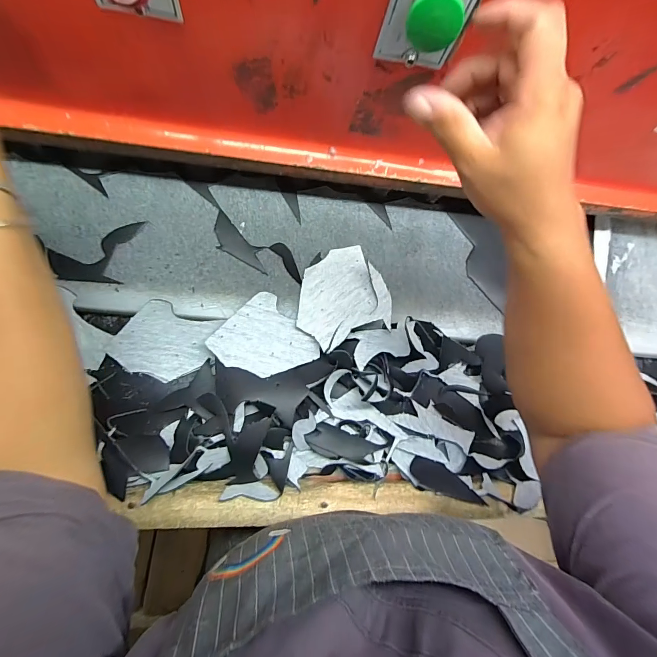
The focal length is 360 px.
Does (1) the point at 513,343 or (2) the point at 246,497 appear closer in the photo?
(1) the point at 513,343

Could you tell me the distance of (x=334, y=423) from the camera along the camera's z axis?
451 millimetres

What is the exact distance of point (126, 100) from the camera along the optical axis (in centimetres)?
35.8

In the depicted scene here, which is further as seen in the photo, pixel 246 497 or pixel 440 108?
pixel 246 497

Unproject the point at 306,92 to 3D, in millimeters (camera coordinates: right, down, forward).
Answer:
(-21, -223, 340)

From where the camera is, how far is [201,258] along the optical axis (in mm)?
443

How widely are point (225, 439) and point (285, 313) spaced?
0.532ft

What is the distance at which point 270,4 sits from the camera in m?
0.264

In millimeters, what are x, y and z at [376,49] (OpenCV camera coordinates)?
(39, -229, 295)

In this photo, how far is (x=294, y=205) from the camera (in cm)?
47.2

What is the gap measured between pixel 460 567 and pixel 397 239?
0.382 meters

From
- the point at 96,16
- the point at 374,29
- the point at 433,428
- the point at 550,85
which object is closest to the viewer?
the point at 550,85

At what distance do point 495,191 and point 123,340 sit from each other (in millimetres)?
411

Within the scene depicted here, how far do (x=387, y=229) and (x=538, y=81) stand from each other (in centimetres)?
29.7

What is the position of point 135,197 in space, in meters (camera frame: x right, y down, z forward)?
(-0.238, -0.161, 0.442)

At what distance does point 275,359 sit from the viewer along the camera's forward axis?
44.0 cm

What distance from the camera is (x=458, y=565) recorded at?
226mm

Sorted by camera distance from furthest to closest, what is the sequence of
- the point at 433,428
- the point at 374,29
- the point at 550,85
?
the point at 433,428 > the point at 374,29 > the point at 550,85

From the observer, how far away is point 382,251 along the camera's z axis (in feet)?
1.588

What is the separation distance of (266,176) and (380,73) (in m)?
0.188

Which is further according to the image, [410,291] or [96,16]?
[410,291]

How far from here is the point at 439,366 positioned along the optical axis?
48.9cm

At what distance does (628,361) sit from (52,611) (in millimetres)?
412
